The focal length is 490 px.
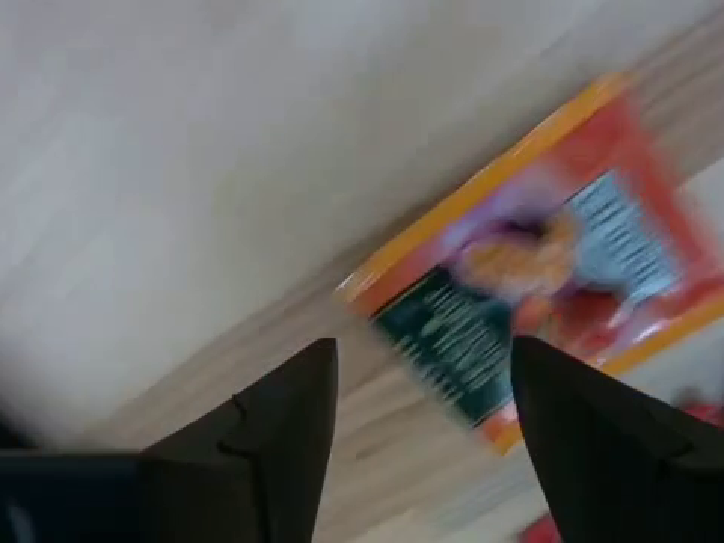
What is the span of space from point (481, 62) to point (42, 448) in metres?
0.164

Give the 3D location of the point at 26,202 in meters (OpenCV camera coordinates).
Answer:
(-0.083, -0.017, 0.123)

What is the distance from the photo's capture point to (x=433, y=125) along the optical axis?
10.9cm

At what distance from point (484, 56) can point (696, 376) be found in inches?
3.96

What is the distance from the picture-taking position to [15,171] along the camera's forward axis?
121 mm

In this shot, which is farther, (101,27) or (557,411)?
(101,27)

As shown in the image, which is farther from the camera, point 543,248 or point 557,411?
point 543,248

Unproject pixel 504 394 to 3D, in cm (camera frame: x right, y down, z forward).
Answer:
(3.9, 3.4, 13.3)

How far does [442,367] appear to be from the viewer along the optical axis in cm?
13.1

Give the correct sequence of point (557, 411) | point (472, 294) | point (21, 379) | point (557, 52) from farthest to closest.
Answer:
point (21, 379) > point (472, 294) > point (557, 52) > point (557, 411)

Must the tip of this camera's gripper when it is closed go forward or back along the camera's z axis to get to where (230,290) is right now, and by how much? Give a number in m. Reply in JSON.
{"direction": "forward", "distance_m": 0.019}

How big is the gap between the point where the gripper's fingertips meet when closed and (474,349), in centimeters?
2.5

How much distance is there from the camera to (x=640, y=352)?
0.125 meters

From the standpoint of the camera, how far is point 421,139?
0.110m

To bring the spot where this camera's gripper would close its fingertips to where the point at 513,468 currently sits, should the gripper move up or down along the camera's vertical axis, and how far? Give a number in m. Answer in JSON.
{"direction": "down", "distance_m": 0.038}

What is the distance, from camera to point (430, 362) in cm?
13.0

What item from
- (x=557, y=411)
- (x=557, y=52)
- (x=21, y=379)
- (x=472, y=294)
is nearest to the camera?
(x=557, y=411)

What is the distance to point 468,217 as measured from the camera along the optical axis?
115mm

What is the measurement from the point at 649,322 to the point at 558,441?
6.0 cm

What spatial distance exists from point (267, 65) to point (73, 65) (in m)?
0.044

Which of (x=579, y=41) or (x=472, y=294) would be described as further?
(x=472, y=294)

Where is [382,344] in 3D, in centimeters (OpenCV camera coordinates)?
(0.6, 2.0, 13.1)

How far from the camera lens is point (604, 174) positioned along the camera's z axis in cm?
11.0

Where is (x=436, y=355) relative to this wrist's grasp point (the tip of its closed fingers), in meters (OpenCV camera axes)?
(0.005, 0.002, 0.021)

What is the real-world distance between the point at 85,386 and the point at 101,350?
0.014m

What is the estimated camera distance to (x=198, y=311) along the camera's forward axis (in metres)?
0.131

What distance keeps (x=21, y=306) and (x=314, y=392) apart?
0.098m
